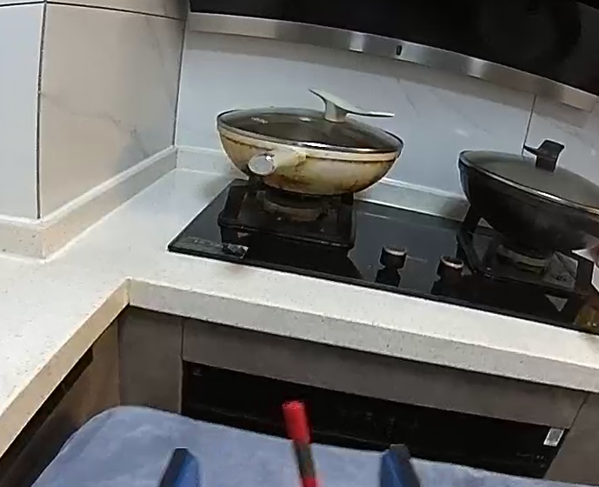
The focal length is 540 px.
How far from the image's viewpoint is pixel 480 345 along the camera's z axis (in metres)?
0.662

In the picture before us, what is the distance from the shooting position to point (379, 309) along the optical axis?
712 millimetres

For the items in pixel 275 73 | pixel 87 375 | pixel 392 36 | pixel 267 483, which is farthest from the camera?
pixel 275 73

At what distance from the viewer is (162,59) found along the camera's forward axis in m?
1.051

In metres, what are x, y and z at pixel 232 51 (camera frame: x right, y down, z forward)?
(-0.147, -0.435, 1.148)

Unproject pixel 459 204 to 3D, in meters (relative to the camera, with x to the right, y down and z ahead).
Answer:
(0.360, -0.093, 1.173)

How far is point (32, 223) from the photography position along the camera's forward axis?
2.239 feet

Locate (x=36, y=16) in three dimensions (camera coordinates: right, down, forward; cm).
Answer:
(-33.2, -30.5, 59.1)

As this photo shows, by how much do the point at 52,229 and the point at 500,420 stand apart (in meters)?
0.705

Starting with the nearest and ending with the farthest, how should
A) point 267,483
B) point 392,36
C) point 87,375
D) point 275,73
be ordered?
point 267,483 < point 87,375 < point 392,36 < point 275,73

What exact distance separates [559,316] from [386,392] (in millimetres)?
314

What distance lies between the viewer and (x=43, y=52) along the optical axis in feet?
2.011

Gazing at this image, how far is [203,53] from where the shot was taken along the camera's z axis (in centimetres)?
115.5

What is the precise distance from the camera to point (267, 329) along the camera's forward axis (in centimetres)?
68.7

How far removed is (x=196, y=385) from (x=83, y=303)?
0.228m

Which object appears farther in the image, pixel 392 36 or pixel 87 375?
pixel 392 36

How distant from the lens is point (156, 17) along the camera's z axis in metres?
0.957

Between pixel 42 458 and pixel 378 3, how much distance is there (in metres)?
0.956

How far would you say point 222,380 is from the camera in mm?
742

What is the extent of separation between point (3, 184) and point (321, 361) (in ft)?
1.679

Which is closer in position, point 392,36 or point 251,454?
point 251,454

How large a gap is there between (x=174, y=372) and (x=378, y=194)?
2.131ft

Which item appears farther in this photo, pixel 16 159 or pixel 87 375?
pixel 16 159
